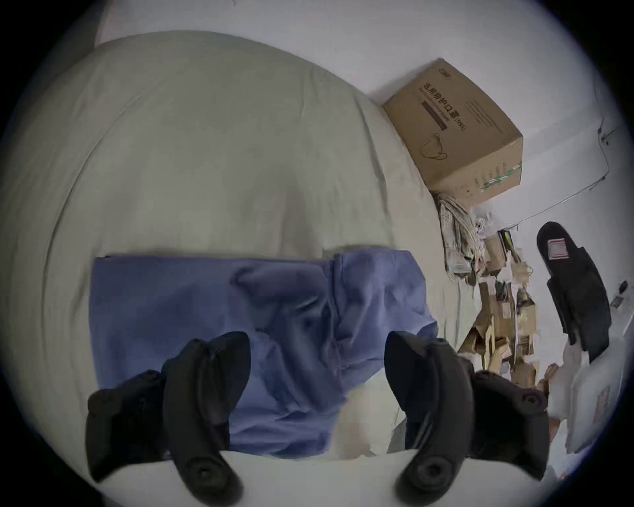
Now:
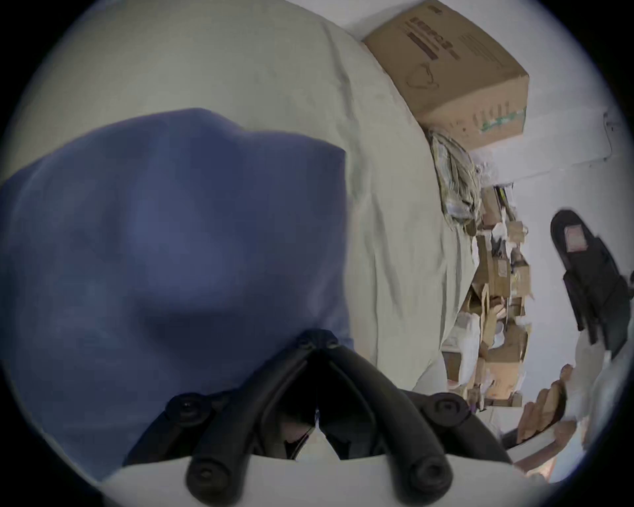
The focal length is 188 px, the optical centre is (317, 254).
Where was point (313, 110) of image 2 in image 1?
[369, 216]
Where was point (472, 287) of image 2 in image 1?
[475, 331]
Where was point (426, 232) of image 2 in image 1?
[431, 288]
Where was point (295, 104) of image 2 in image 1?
[360, 213]
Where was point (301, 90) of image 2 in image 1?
[361, 199]
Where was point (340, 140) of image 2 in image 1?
[383, 236]
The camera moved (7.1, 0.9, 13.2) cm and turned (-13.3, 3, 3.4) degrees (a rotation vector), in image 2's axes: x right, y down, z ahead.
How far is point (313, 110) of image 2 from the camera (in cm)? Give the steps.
In image 1: (369, 216)
Lens distortion: too large to triangulate
Estimated depth: about 15.8 cm
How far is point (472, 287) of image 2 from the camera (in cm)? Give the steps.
In image 1: (475, 331)
Lens distortion: too large to triangulate
Estimated depth: about 93.8 cm
